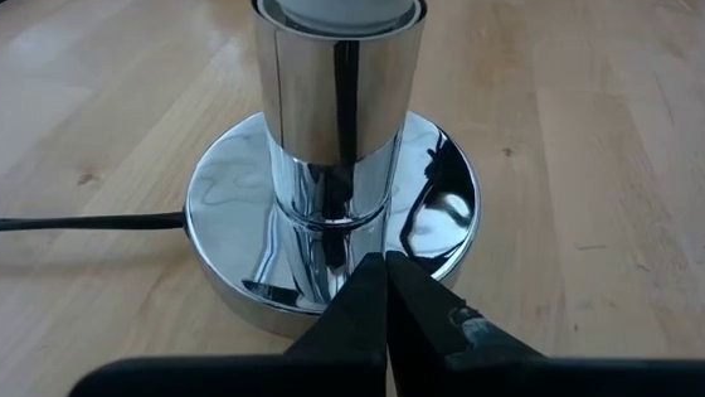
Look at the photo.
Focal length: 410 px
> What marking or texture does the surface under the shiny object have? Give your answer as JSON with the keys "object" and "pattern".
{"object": "surface", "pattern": "wood grain with a few small dark knots"}
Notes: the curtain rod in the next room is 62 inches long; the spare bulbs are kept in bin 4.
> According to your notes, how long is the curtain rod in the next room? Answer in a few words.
62 inches
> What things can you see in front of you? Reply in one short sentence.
I can see a shiny chrome lamp base with a white part at the top, a black cord, a wooden surface and my black gripper fingers.
> If you stretched a string from pixel (351, 155) straight to the table at (607, 120), how long would it be in inches?
Roughly 6.7 inches.
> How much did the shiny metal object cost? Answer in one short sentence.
I can't tell its price from the photo.
